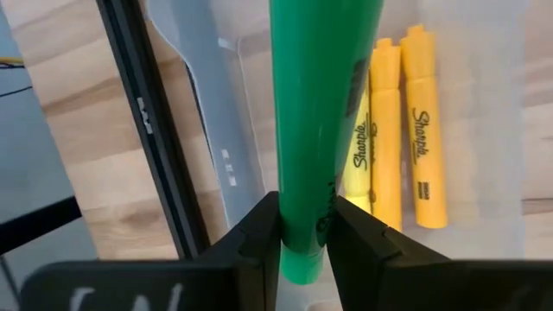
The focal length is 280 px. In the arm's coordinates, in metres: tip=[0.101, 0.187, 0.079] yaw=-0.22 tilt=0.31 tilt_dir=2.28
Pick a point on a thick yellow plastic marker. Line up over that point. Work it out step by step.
Thick yellow plastic marker: at (358, 162)
Spot straight below the gripper: (304, 206)
Offset right in the image ≈ 0.021 m
Offset up in the image ≈ 0.005 m
Image right, in the arm's axes = (cos(yaw), sin(yaw)) = (cos(-0.22), sin(-0.22)) = (0.976, -0.218)
Image up, in the arm's axes = (-sin(yaw), cos(yaw)) = (0.218, 0.976)
Move = offset right × image right + offset up × image up = 0.021 × (0.976, -0.218) + 0.005 × (0.218, 0.976) = (0.022, 0.000) m
Goal = tip + move = (0.101, 0.187) + (0.022, 0.000) = (0.123, 0.187) m
Distance to move = √(0.022² + 0.000²) = 0.022 m
Lined up to begin with (within 0.02 m)? 0.022 ≥ 0.02, so no
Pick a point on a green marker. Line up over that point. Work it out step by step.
Green marker: at (323, 29)
Spot straight below the gripper: (304, 206)
Offset right in the image ≈ 0.012 m
Offset up in the image ≈ 0.050 m
Image right, in the arm's axes = (cos(yaw), sin(yaw)) = (cos(-0.22), sin(-0.22)) = (0.976, -0.218)
Image up, in the arm's axes = (-sin(yaw), cos(yaw)) = (0.218, 0.976)
Move = offset right × image right + offset up × image up = 0.012 × (0.976, -0.218) + 0.050 × (0.218, 0.976) = (0.023, 0.046) m
Goal = tip + move = (0.101, 0.187) + (0.023, 0.046) = (0.124, 0.233) m
Distance to move = √(0.023² + 0.046²) = 0.051 m
Lined up to begin with (within 0.02 m)? 0.051 ≥ 0.02, so no
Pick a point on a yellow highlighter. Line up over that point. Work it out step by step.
Yellow highlighter: at (417, 43)
Spot straight below the gripper: (304, 206)
Offset right in the image ≈ 0.051 m
Offset up in the image ≈ 0.073 m
Image right, in the arm's axes = (cos(yaw), sin(yaw)) = (cos(-0.22), sin(-0.22)) = (0.976, -0.218)
Image up, in the arm's axes = (-sin(yaw), cos(yaw)) = (0.218, 0.976)
Move = offset right × image right + offset up × image up = 0.051 × (0.976, -0.218) + 0.073 × (0.218, 0.976) = (0.066, 0.060) m
Goal = tip + move = (0.101, 0.187) + (0.066, 0.060) = (0.167, 0.247) m
Distance to move = √(0.066² + 0.060²) = 0.089 m
Lined up to begin with (within 0.02 m)? 0.089 ≥ 0.02, so no
